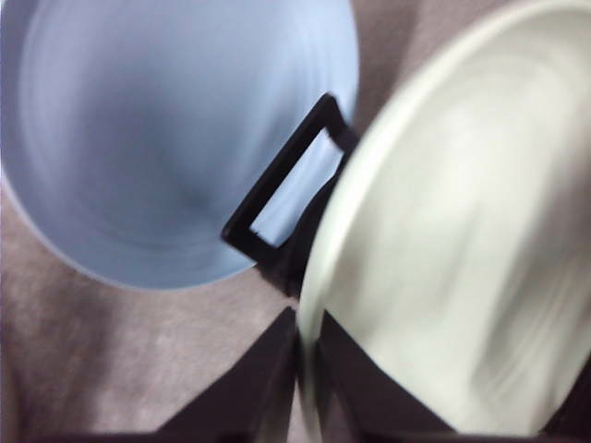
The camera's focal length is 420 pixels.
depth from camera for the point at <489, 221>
Approx. 164 millimeters.
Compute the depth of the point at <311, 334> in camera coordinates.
Approx. 103 millimeters.
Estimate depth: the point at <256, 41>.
Approx. 229 millimeters.
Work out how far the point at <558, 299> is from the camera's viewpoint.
Approx. 197 millimeters.
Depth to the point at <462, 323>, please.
Approx. 172 millimeters.
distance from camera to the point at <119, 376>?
Approx. 298 millimeters.
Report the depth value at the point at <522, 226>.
Approx. 174 millimeters.
